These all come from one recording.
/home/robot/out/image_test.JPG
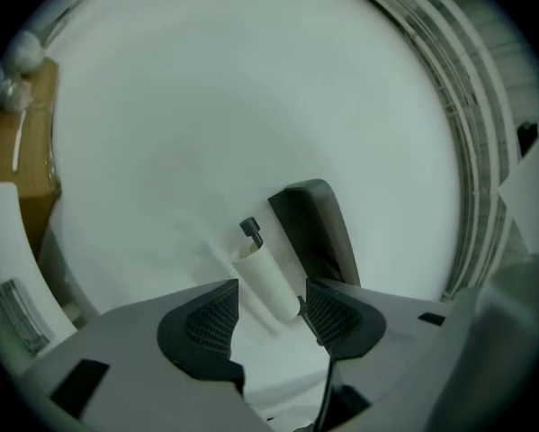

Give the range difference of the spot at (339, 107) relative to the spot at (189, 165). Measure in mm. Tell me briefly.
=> 29 millimeters behind.
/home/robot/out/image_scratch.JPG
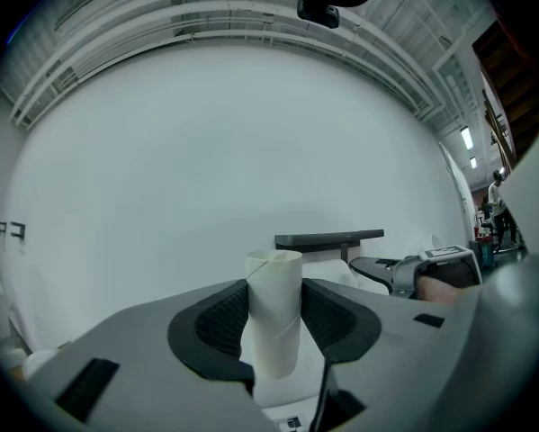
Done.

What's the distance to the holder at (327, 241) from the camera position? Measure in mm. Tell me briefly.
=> 255 millimeters or so.
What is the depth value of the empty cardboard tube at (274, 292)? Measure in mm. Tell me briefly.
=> Close to 90 millimeters.
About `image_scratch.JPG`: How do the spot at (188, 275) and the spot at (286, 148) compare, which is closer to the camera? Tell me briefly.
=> The spot at (188, 275), it seems.
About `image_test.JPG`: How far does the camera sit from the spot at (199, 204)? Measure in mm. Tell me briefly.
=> Depth: 184 millimeters.
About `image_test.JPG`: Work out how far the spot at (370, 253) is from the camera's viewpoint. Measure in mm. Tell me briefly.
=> Depth: 269 millimeters.
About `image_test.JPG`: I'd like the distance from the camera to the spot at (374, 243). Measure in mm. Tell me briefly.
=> Looks like 268 millimeters.
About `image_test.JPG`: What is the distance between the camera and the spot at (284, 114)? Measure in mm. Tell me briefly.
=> About 187 millimeters.
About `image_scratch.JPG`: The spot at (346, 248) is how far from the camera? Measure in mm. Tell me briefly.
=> Close to 277 millimeters.
